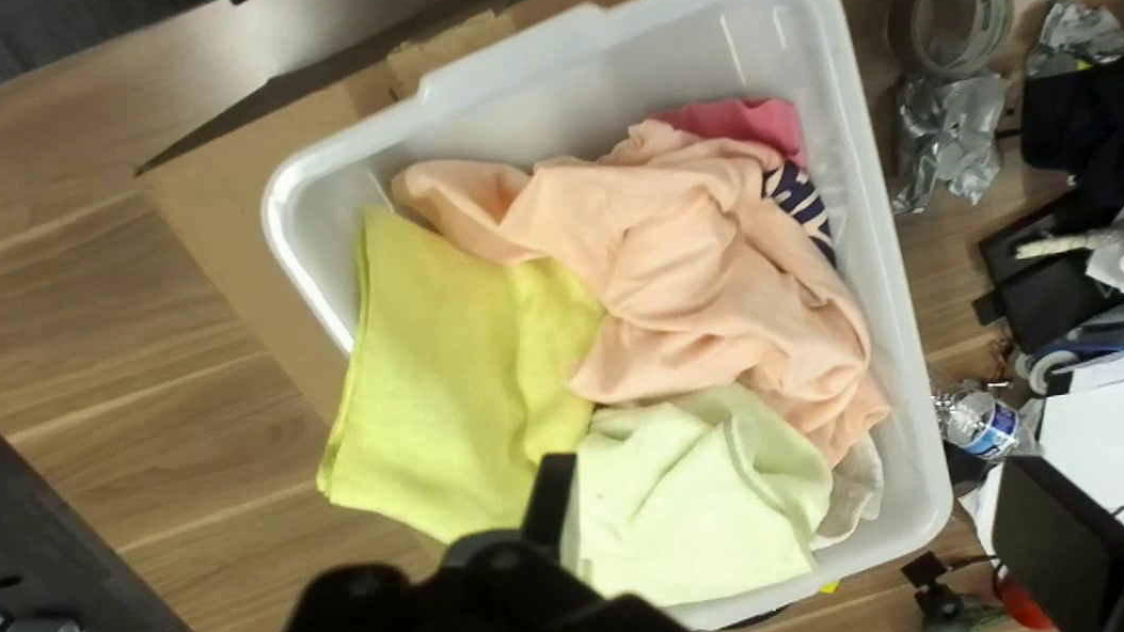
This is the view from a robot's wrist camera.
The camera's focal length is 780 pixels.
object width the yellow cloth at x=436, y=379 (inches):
5.2
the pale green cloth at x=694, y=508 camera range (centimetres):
42.5
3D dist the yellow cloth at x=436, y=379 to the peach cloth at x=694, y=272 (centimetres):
14.1
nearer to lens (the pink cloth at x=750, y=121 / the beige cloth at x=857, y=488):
pink cloth
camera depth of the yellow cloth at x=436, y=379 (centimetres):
38.8
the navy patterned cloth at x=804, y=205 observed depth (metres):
0.420
